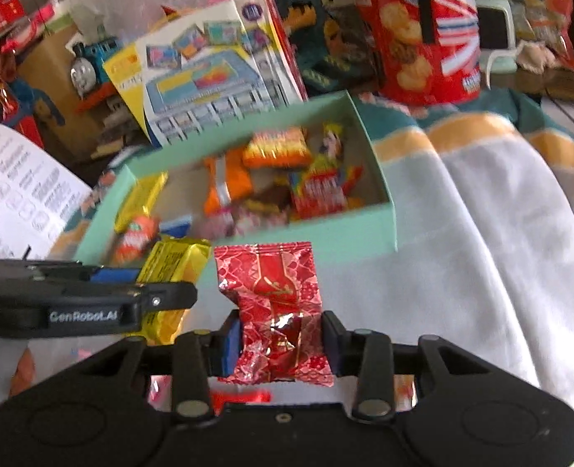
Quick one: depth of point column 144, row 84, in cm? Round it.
I'd estimate 45 centimeters.
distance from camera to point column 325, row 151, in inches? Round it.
Approximately 15 inches.
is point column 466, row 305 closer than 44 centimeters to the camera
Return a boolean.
true
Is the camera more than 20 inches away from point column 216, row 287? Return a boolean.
false
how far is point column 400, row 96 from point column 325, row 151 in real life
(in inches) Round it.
approx 7 inches
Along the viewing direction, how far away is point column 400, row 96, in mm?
Depth: 422 millimeters.
